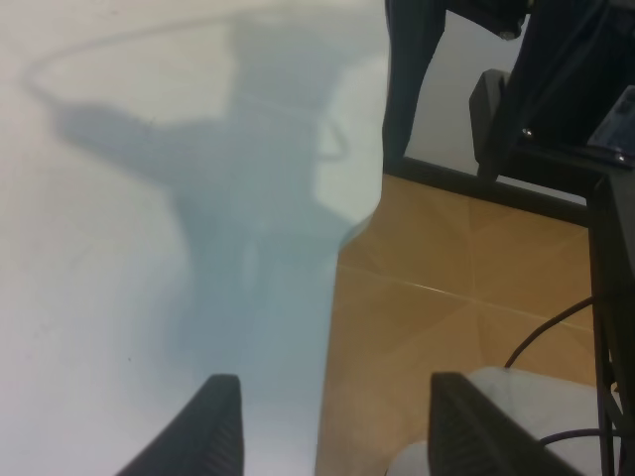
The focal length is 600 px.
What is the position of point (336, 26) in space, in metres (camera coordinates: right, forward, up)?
(0.017, 0.507, 0.175)

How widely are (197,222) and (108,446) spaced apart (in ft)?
0.437

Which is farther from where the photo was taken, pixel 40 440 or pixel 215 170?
pixel 215 170

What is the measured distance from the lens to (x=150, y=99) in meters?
0.401

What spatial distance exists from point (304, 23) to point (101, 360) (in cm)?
32.4

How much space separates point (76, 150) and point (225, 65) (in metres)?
0.133

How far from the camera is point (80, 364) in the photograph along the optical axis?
0.288 m

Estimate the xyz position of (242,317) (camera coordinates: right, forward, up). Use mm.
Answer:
(-40, 326, -44)

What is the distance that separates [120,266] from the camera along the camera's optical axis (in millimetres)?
323

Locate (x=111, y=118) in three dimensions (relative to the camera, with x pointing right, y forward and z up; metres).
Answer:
(-0.129, 0.382, 0.074)

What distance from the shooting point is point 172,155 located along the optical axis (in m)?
0.378

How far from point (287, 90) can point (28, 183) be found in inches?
7.51

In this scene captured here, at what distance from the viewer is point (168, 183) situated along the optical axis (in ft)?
1.195

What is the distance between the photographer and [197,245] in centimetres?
34.5

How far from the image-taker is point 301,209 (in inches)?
15.00

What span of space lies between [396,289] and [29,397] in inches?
47.01

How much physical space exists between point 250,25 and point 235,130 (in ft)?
0.386

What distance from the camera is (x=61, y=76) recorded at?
1.283 feet

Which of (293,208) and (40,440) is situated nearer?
(40,440)

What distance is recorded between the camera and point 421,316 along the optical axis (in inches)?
54.88
